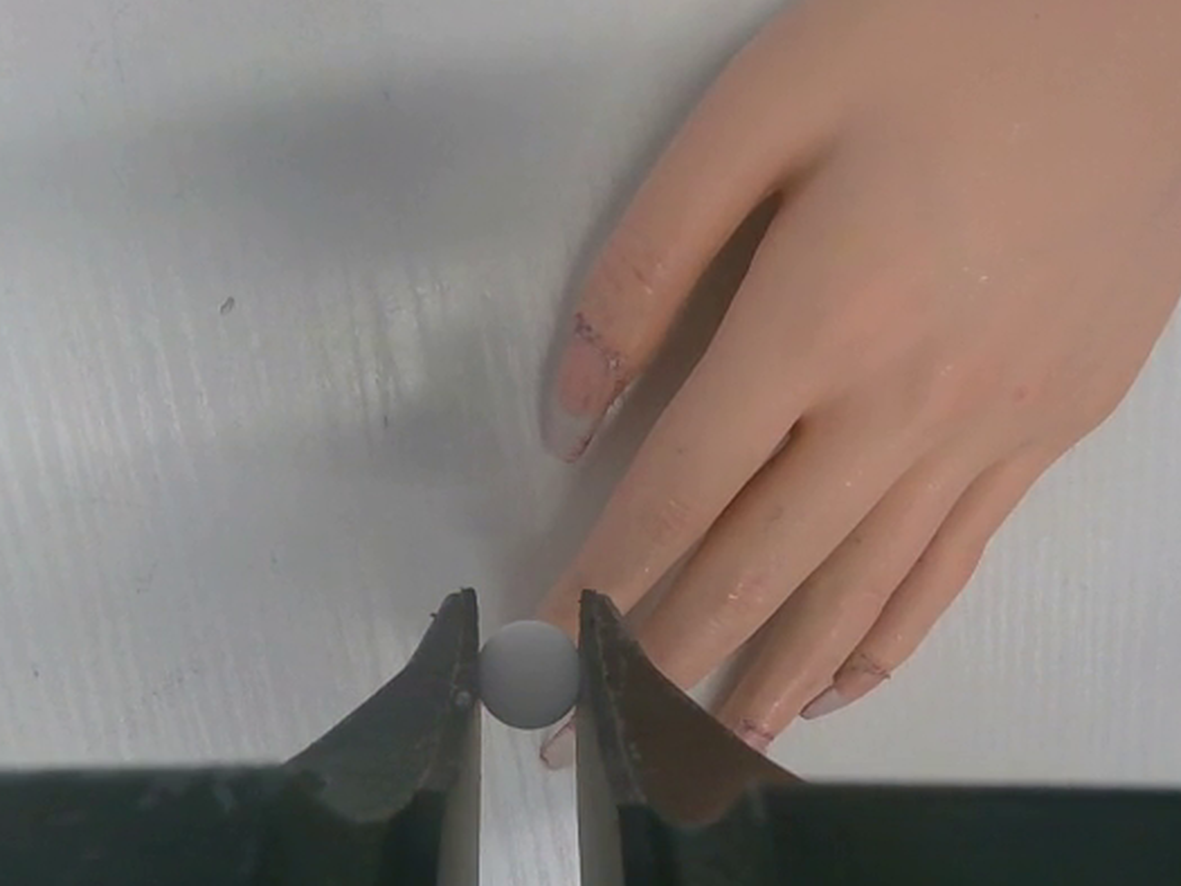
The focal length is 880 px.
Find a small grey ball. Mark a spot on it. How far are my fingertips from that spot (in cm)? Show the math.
Where the fingertips would meet: at (534, 614), depth ≈ 14.9 cm
Small grey ball: at (527, 657), depth ≈ 13.0 cm
Ahead = object depth − fingertip depth = 13.0 − 14.9 = -1.9 cm
Right of the fingertips ≈ -0.1 cm
Down from the fingertips ≈ 0.4 cm
Total distance = √(ahead² + right² + down²) = √((-1.9)² + (-0.1)² + 0.4²) = 1.9 cm
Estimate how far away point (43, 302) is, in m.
0.161
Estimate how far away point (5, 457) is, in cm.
16.7
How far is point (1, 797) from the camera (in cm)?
3.4
